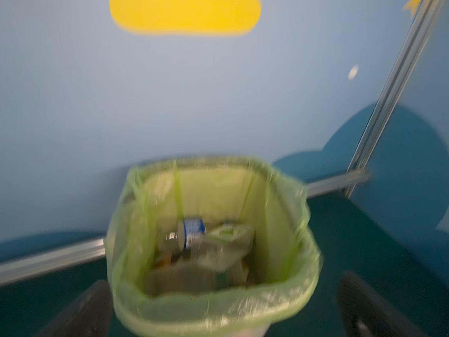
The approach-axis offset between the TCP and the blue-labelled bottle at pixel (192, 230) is 25.0 centimeters.
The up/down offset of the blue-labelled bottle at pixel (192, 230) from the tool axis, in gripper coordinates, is 22.0 centimeters down.
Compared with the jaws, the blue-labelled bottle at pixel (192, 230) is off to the left.
